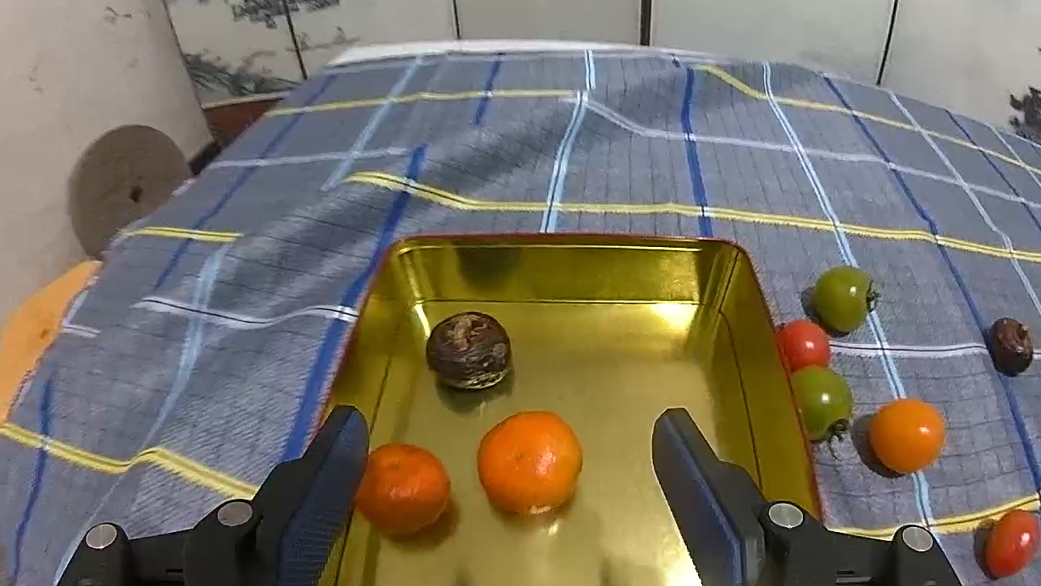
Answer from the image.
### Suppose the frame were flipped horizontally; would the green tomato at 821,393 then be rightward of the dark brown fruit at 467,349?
No.

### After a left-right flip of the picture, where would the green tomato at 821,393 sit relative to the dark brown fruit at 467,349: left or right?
Left.

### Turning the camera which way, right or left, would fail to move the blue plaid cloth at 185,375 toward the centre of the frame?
Right.

